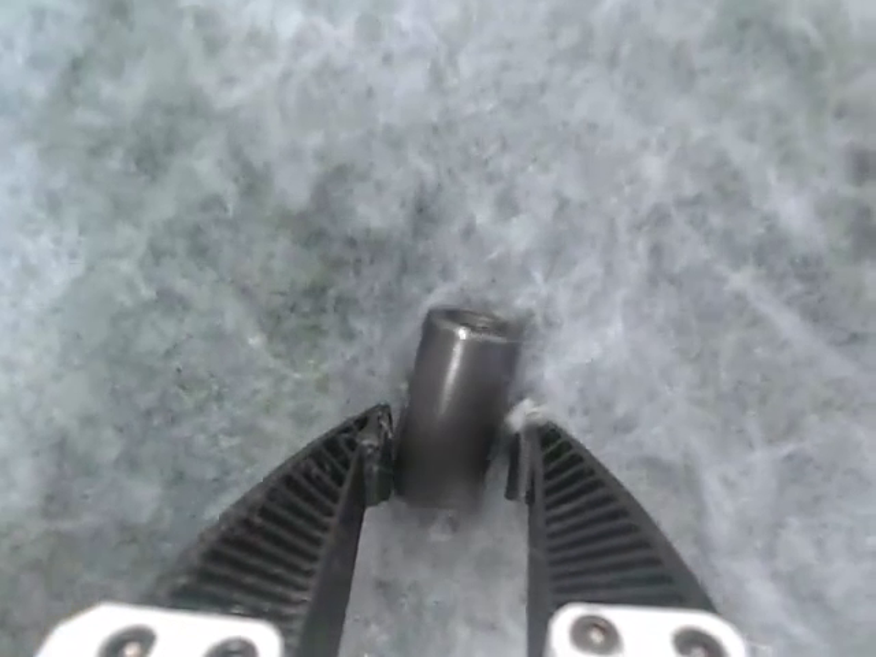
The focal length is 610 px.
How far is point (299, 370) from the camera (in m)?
0.125
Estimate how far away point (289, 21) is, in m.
0.113
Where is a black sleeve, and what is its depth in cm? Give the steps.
Position in the image: (459, 385)
Edge pixels: (428, 507), (479, 313)
Size in the image = √((479 − 428)² + (507 − 313)²) = 201 px
Physical size ≈ 4.0 cm
Distance = focal length × physical size / size in the image = 610 × 4.0 / 201 = 12.1 cm
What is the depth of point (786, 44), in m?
0.113
